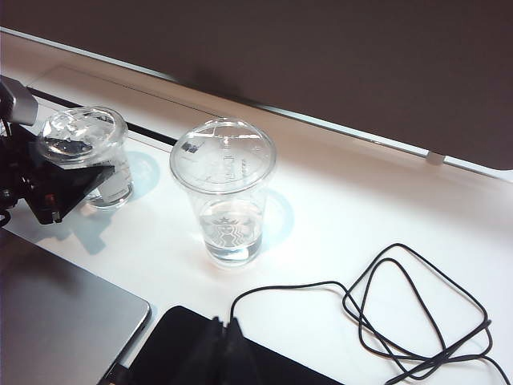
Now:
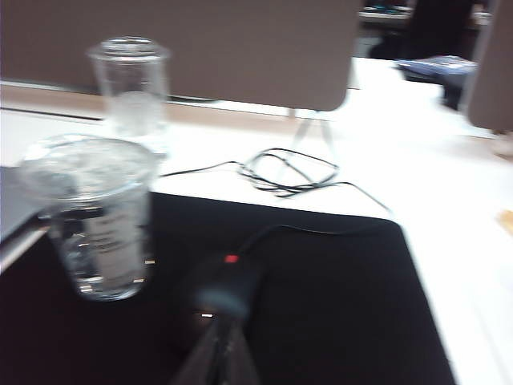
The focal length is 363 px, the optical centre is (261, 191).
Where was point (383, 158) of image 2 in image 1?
out of view
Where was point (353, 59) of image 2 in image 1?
out of view
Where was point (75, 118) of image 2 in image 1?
[168, 141]
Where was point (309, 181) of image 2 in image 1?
[439, 342]
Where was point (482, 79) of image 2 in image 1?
out of view
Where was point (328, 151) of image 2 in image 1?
[478, 261]
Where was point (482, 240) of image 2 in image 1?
out of view
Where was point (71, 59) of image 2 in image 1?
[167, 50]
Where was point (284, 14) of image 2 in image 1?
[460, 41]
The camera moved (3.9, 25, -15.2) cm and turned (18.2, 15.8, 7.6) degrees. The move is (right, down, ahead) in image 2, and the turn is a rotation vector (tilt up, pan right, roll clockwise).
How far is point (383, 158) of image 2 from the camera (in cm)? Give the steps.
Match in image 1: out of view, so can't triangulate
Depth ≈ 56.0 cm
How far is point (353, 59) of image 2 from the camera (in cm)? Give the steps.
Match in image 1: out of view, so can't triangulate
Depth ≈ 62.4 cm
